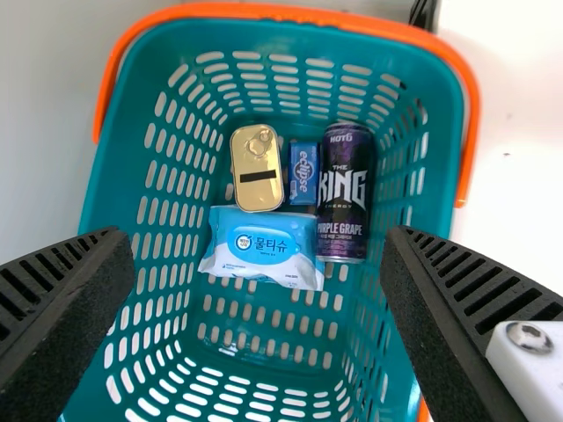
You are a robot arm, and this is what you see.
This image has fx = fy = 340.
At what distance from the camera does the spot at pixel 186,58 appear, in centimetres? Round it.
The spot at pixel 186,58 sits about 31 centimetres away.
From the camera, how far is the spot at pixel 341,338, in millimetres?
It's roughly 420 millimetres from the lens.
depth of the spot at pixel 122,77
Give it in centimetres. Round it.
Roughly 26 centimetres from the viewpoint.
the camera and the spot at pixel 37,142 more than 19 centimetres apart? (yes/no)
yes
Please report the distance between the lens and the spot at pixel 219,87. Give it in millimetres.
It's roughly 368 millimetres from the lens.
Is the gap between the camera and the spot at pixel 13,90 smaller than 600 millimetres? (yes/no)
yes
